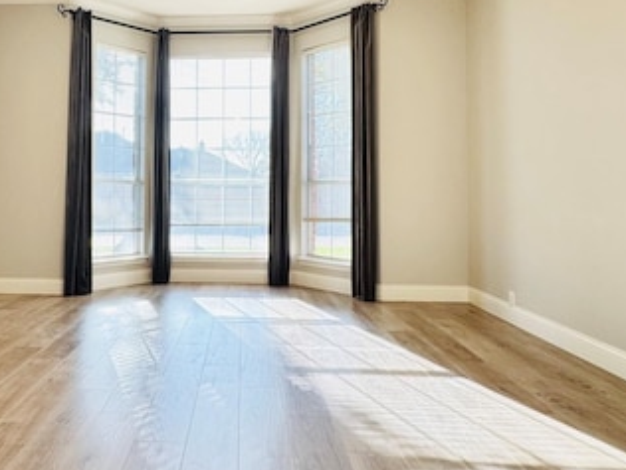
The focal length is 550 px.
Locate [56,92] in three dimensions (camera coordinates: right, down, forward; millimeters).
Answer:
(-2496, -1384, 4897)

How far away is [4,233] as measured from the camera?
16.1 ft

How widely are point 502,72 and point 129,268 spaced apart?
387cm

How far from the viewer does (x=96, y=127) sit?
5.15 meters

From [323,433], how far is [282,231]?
11.5 feet

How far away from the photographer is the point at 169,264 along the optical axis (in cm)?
576

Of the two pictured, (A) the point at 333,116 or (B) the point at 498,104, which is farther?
(A) the point at 333,116

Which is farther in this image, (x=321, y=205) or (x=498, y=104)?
(x=321, y=205)

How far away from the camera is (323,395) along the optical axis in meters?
2.86

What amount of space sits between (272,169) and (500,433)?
3702 millimetres

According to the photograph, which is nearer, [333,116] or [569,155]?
[569,155]

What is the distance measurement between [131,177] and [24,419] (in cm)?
364

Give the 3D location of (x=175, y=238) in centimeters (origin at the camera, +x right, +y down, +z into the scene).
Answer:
(-153, 3, 589)

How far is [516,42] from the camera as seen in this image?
14.2 ft

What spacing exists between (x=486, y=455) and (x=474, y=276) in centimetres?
304

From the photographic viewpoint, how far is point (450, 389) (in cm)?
308

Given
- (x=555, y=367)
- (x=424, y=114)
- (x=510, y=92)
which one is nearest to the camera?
(x=555, y=367)

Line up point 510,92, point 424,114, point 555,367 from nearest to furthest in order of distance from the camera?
point 555,367, point 510,92, point 424,114

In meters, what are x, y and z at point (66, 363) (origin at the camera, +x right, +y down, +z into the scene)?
(-1.42, 0.73, 3.06)

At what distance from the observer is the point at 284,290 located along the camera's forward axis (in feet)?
18.6

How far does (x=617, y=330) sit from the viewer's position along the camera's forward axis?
3.44 meters

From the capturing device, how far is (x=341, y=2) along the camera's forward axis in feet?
17.5

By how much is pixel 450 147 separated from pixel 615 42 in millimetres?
2130
